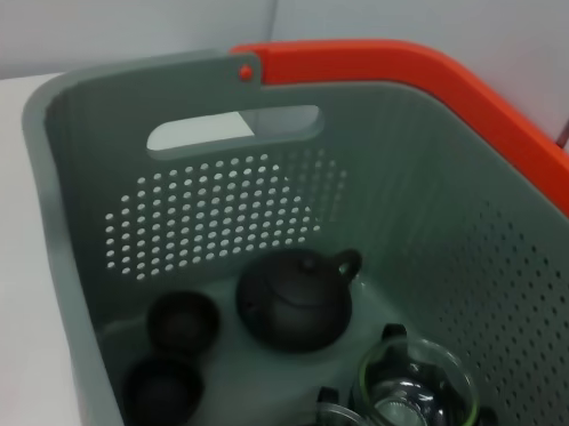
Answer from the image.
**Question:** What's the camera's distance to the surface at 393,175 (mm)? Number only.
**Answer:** 485

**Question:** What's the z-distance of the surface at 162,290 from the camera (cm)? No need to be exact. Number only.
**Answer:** 48

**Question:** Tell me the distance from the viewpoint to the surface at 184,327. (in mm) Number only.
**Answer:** 470

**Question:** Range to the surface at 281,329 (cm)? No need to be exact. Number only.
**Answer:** 45

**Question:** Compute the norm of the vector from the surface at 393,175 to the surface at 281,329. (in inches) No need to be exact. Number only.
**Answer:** 5

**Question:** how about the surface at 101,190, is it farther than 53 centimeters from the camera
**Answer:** No.

